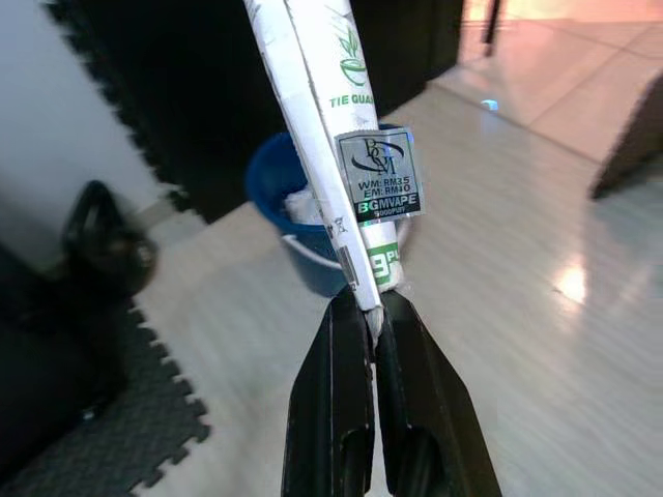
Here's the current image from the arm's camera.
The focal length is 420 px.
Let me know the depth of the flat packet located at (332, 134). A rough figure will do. 103 mm
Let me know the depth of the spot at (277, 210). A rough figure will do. 805 mm
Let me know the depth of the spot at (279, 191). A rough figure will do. 824 mm
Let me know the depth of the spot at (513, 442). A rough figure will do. 674 mm
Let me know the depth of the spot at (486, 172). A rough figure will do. 1010 mm
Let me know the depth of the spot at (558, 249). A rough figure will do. 875 mm
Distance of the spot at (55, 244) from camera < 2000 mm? yep
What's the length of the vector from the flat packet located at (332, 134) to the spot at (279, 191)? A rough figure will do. 732 mm
